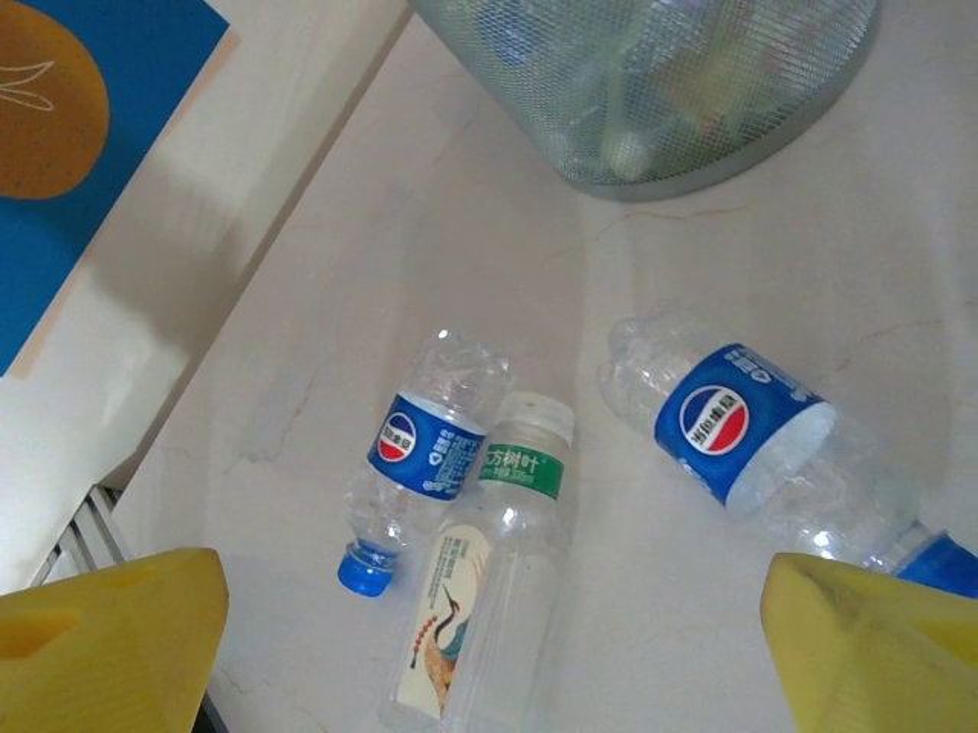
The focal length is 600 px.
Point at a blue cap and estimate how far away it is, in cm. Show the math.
Location: (364, 579)
Edges: (341, 562), (389, 583)
Size in the image = sqrt((389 - 341)**2 + (583 - 562)**2) = 52 px
Actual size ~ 2.9 cm
Distance from the camera = focal length * actual size / size in the image = 600 * 2.9 / 52 = 33.5 cm
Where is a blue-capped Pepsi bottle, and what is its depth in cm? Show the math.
Location: (419, 461)
Edges: (352, 590), (478, 344)
Size in the image = sqrt((478 - 352)**2 + (590 - 344)**2) = 276 px
Actual size ~ 15.4 cm
Distance from the camera = focal length * actual size / size in the image = 600 * 15.4 / 276 = 33.5 cm
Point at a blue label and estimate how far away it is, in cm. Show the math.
Location: (735, 400)
Edges: (682, 464), (773, 367)
Size in the image = sqrt((773 - 682)**2 + (464 - 367)**2) = 133 px
Actual size ~ 5.2 cm
Distance from the camera = focal length * actual size / size in the image = 600 * 5.2 / 133 = 23.5 cm
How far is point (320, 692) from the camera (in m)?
0.354
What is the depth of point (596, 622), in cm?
27.9
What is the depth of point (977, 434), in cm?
22.7
